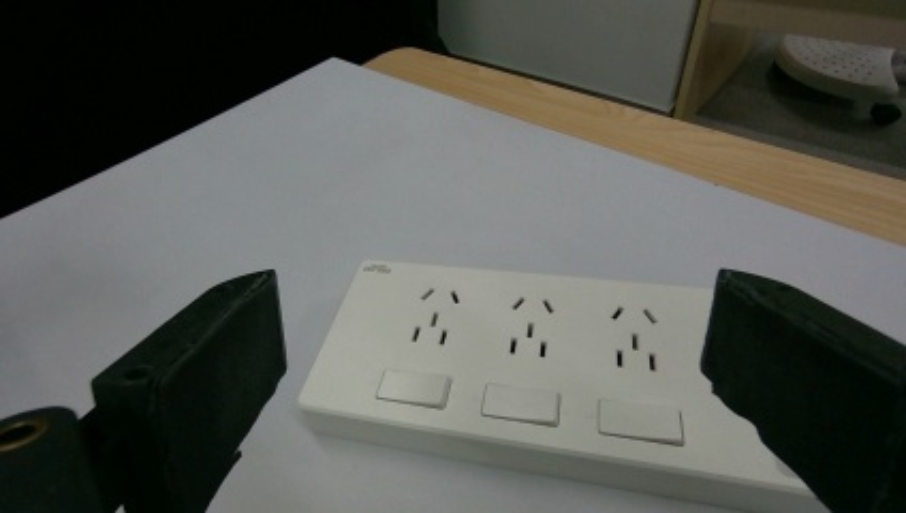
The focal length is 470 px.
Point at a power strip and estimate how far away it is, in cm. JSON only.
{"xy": [507, 368], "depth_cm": 19.2}
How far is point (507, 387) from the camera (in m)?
0.185
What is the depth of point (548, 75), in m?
1.517
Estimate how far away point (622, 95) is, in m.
1.408
